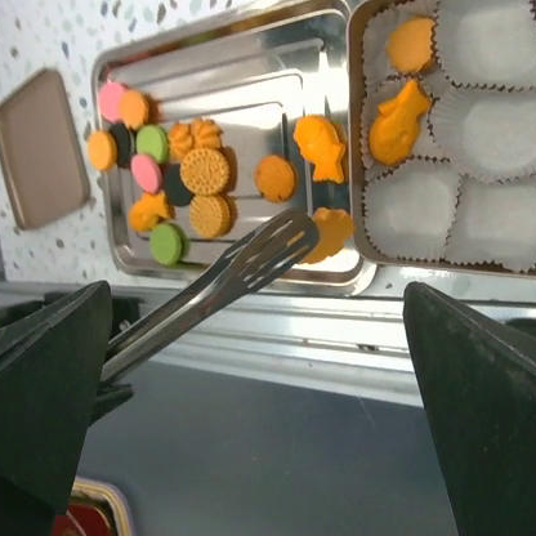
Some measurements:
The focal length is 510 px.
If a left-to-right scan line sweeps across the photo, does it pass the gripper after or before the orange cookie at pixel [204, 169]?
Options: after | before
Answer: after
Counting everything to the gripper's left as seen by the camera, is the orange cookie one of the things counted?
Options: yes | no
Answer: yes
